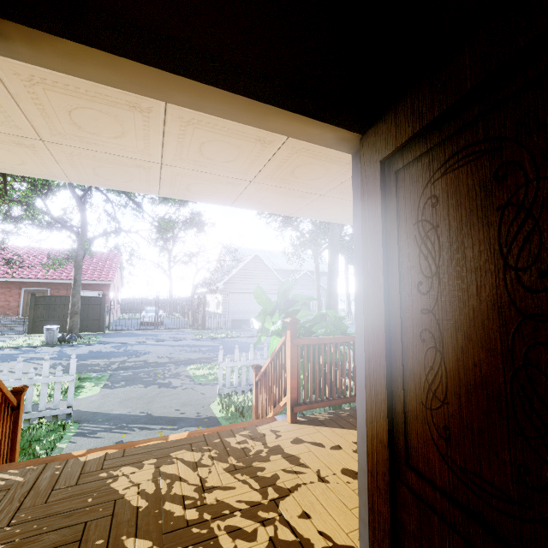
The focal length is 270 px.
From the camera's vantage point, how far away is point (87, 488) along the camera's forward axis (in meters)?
2.00

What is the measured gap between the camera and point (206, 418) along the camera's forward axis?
16.9 feet

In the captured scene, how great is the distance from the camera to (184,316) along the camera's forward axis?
32.9 metres

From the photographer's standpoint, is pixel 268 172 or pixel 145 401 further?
pixel 145 401

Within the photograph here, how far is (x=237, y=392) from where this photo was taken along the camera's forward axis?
6363 millimetres

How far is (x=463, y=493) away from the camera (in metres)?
0.73

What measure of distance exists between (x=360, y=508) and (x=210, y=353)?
12008 mm

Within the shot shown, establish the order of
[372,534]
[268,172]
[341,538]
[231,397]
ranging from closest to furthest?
1. [372,534]
2. [341,538]
3. [268,172]
4. [231,397]

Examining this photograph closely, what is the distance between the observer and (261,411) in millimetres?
3965

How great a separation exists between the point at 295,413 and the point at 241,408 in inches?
109

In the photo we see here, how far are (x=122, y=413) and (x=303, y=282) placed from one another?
1119 inches

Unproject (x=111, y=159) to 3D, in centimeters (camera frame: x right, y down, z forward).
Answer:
(-166, -117, 281)

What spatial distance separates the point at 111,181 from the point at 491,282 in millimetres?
3842

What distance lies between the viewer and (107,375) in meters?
8.68

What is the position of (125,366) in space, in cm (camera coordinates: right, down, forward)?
(-532, 333, 982)

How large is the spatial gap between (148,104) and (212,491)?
2.86 m

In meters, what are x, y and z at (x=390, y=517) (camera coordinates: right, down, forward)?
(0.41, 0.85, 0.96)

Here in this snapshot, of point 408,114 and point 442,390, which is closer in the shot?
point 442,390

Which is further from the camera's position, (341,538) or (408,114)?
(341,538)

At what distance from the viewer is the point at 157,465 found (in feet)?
7.51

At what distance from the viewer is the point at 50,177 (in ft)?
10.6

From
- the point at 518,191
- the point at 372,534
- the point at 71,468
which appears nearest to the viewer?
the point at 518,191

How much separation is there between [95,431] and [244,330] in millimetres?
16785
